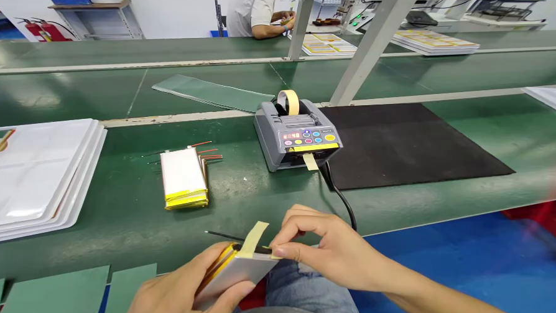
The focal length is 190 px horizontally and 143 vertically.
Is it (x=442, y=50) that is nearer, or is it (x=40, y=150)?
(x=40, y=150)

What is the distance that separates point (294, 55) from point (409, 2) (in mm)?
550

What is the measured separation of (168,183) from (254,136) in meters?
0.253

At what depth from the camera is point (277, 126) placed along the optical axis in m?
0.339

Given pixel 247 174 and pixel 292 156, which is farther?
pixel 247 174

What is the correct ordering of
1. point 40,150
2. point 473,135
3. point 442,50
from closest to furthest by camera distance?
point 40,150
point 473,135
point 442,50

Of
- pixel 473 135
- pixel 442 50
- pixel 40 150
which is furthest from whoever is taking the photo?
pixel 442 50

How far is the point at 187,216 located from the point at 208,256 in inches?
7.87

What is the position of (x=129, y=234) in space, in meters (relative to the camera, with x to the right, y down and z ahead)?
(-0.247, 0.170, 0.322)

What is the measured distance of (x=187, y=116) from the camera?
51.1 cm

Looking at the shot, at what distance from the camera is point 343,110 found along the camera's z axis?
61.8 cm

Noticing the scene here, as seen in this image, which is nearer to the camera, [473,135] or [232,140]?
[232,140]

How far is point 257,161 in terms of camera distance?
43.9 cm

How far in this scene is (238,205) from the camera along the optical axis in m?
0.377

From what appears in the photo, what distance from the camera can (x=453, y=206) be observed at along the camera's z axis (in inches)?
17.90

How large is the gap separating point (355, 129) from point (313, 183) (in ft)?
0.812

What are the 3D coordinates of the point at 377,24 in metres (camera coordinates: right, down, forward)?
(0.203, -0.357, 0.380)

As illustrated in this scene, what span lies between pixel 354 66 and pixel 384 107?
0.787 feet

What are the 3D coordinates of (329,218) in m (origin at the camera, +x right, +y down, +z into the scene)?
(0.051, 0.082, 0.223)

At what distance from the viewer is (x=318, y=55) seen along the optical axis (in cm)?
89.7

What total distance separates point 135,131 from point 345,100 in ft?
1.975

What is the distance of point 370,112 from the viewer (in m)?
0.619

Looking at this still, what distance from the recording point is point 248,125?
513mm
